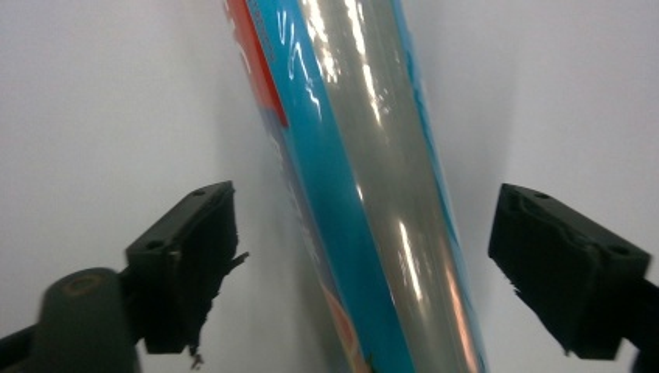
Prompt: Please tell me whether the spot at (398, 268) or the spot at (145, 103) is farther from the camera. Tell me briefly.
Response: My answer is the spot at (145, 103).

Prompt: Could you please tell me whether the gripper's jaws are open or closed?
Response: The gripper's jaws are open.

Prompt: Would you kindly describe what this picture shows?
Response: A long, shiny packaged roll with blue, red and silvery-grey areas lies on a plain pale surface between two black gripper jaws.

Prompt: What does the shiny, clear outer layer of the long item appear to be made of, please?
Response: Clear plastic film

